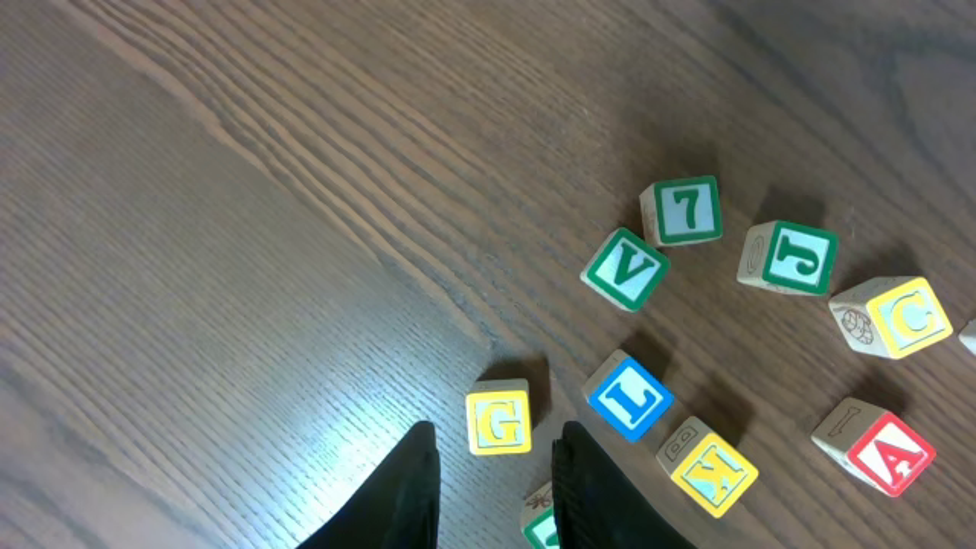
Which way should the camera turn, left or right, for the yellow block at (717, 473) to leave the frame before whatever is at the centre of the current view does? left
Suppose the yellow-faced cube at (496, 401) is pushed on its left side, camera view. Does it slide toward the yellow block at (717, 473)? yes
